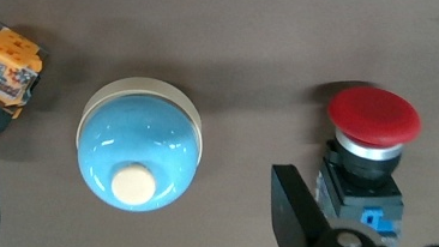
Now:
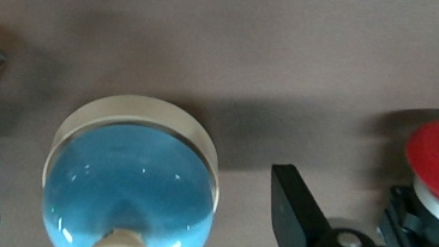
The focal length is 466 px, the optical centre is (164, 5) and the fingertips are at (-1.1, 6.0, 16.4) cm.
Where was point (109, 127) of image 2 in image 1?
[123, 98]
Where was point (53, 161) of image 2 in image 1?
[84, 123]
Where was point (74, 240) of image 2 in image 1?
[101, 173]
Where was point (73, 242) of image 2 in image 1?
[100, 175]
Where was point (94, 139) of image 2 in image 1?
[113, 106]
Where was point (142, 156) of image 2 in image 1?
[147, 117]
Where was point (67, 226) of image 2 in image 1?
[96, 164]
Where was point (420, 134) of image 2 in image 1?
[337, 96]
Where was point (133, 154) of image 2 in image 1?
[140, 115]
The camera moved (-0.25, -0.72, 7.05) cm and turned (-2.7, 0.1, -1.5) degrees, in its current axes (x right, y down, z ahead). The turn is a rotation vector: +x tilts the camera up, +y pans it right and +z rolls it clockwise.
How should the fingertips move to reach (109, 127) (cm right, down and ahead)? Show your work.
Same point in image 1: (123, 98)
Lens distortion: small
With the camera's turn undone = (123, 98) rotated by (2.7, -0.1, 1.5) degrees = (120, 74)
Disparity in y = 74 - 127 = -53 px
Pixels from centre = 74 - 5 = 69 px
Depth = (focal length · move down - pixels from centre · move ahead) / disparity = (466 · (-0.72) - 69 · 7.05) / (-53) = (-335.52 - 486.45) / (-53) = -821.97 / (-53) = 15.5 cm
Right of the camera = (x - centre x) · depth / focal length = (109 - 164) · 15.5 / 466 = -1.8 cm
Down from the camera = (y - centre y) · depth / focal length = (127 - 5) · 15.5 / 466 = 4.1 cm
From the fingertips = (right, down, depth) - fingertips = (-1.8, 4.1, 15.5) - (-1.1, 6.0, 16.4) = (-0.7, -1.9, -0.9) cm
Would the fingertips close on that exact spot? no
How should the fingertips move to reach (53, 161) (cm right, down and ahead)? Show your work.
Same point in image 1: (84, 123)
Lens distortion: small
With the camera's turn undone = (84, 123) rotated by (2.7, -0.1, 1.5) degrees = (81, 98)
Disparity in y = 98 - 161 = -63 px
Pixels from centre = 98 - 5 = 93 px
Depth = (focal length · move down - pixels from centre · move ahead) / disparity = (466 · (-0.72) - 93 · 7.05) / (-63) = (-335.52 - 655.65) / (-63) = -991.17 / (-63) = 15.7 cm
Right of the camera = (x - centre x) · depth / focal length = (53 - 164) · 15.7 / 466 = -3.7 cm
Down from the camera = (y - centre y) · depth / focal length = (161 - 5) · 15.7 / 466 = 5.3 cm
From the fingertips = (right, down, depth) - fingertips = (-3.7, 5.3, 15.7) - (-1.1, 6.0, 16.4) = (-2.6, -0.7, -0.7) cm
Would the fingertips close on that exact spot? maybe
